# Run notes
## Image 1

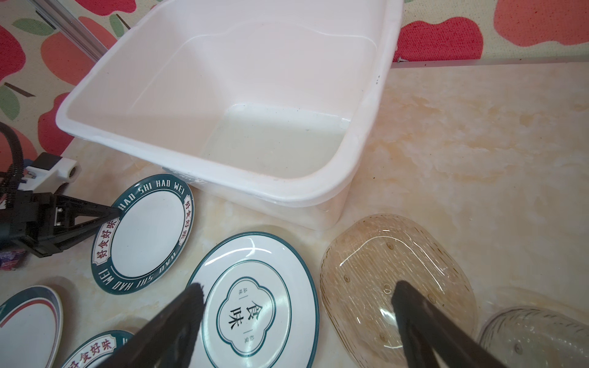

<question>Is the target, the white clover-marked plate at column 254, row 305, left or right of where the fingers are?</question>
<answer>left</answer>
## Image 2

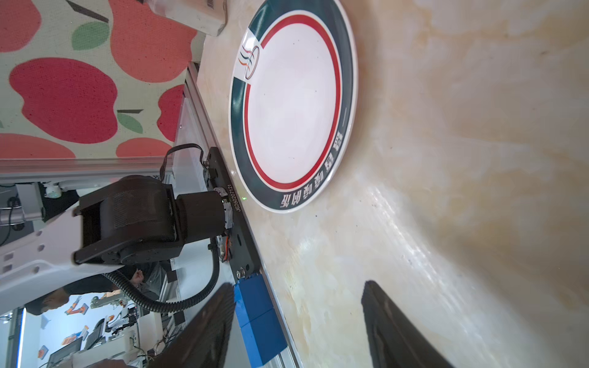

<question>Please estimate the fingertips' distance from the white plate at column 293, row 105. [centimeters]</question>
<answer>14</answer>
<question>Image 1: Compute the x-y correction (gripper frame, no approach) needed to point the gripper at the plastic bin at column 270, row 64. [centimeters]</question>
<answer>4 to the left and 9 up</answer>
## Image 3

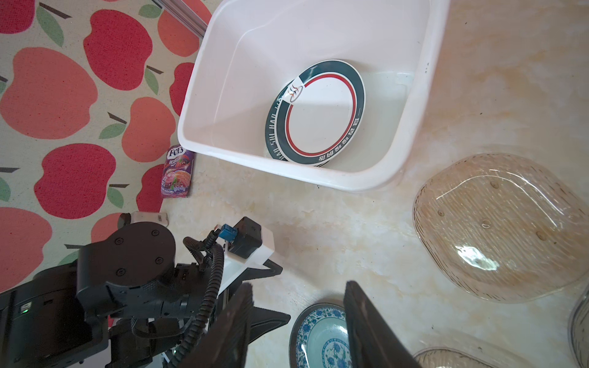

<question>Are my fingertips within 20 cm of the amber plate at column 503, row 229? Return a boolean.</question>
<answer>false</answer>
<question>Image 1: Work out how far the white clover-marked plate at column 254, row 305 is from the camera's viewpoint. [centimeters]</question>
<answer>26</answer>
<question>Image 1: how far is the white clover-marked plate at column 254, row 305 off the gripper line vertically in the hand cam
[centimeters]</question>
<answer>17 down</answer>
